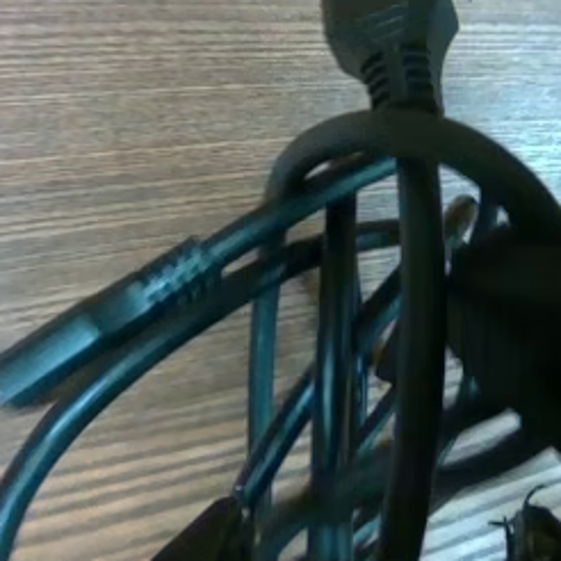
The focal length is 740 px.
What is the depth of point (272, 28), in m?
0.202
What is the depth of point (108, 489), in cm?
20.2
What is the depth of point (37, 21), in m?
0.175
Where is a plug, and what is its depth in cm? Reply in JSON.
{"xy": [386, 5], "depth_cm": 10.7}
